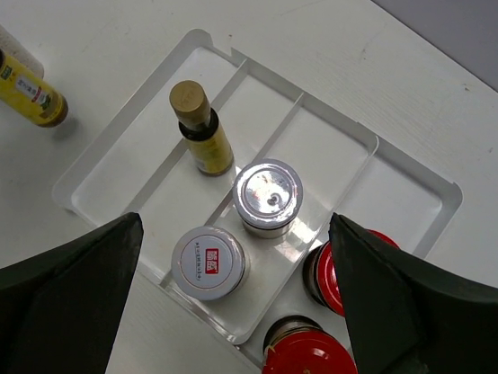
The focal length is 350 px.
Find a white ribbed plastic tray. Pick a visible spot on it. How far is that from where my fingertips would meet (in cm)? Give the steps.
Where the fingertips would meet: pixel (235, 222), depth ≈ 14.9 cm
White ribbed plastic tray: pixel (137, 168), depth ≈ 42.1 cm
Forward = object depth - fingertip depth = 42.1 - 14.9 = 27.2 cm
Right of the fingertips ≈ -12.9 cm
Down from the fingertips ≈ -3.4 cm
Distance = sqrt(forward^2 + right^2 + down^2) = sqrt(27.2^2 + (-12.9)^2 + (-3.4)^2) = 30.3 cm
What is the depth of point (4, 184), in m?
0.43
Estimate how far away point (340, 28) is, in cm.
45.8
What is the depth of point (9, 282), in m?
0.08
